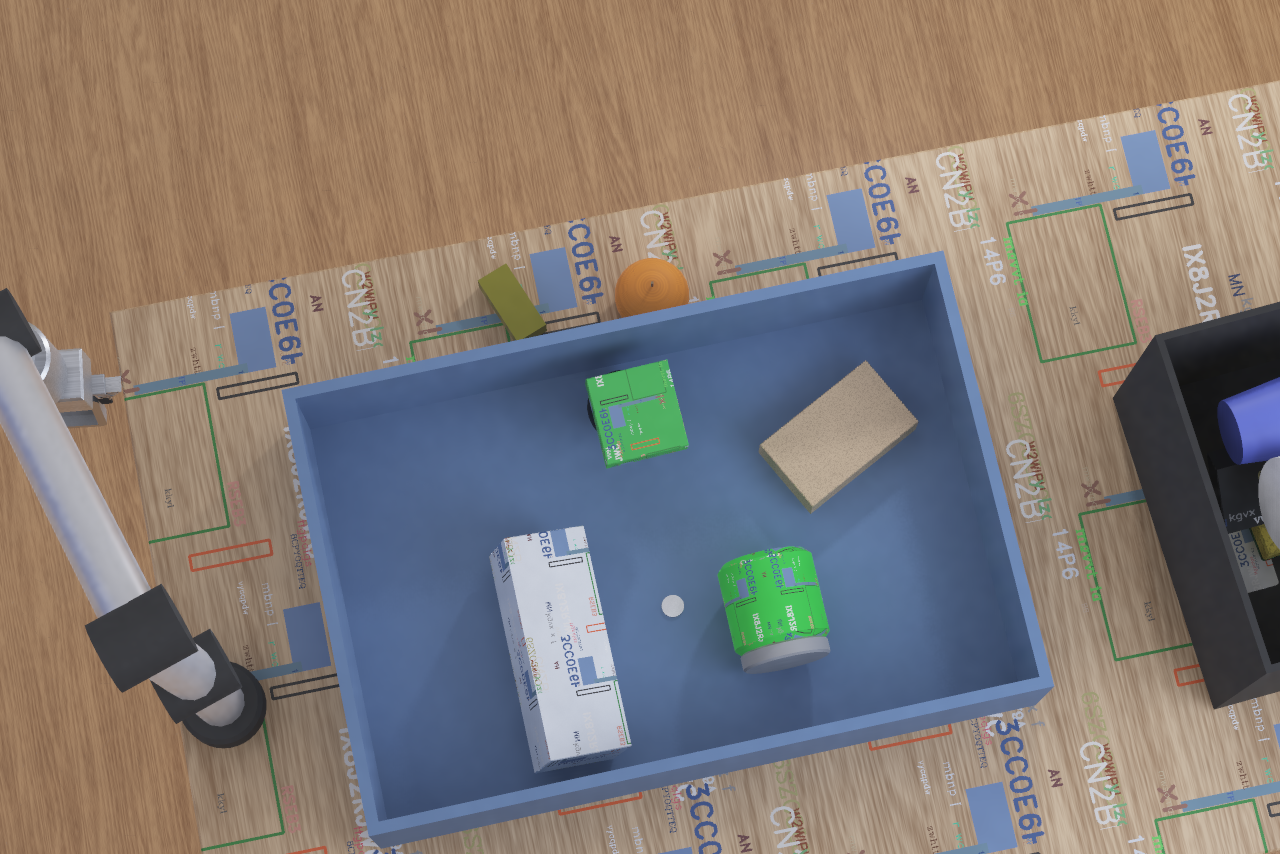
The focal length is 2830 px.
Question: Please compute the straight-line distance between the coin near (672, 606) and the block near (511, 304). Measure in metres. A rough figure will do. Answer in a sentence.
Answer: It comes to 0.3 meters.

Question: Pixel (840, 385) to the box near (559, 649), how far (metres)? A rough figure will do. Tell me briefly.
Answer: Estimated: 0.4 meters.

Question: In the actual world, pixel (547, 163) is how far from pixel (641, 514) (metres)? A rough figure will do. Answer in a sentence.
Answer: They're about 1.0 meters apart.

Question: Pixel (631, 84) is how far from the camera (metres)? A rough figure will do. Answer in a sentence.
Answer: I'd say 3.5 meters.

Question: Depth of the block near (511, 304) from the viewer (metres)? A rough figure will do. Tell me briefly.
Answer: 2.6 meters.

Question: Depth of the coin near (672, 606) from the viewer (metres)? A rough figure will do. Answer in a sentence.
Answer: I'd estimate 2.6 meters.

Question: Assess if pixel (547, 163) is at a larger distance from the camera than the box near (559, 649).
Answer: yes

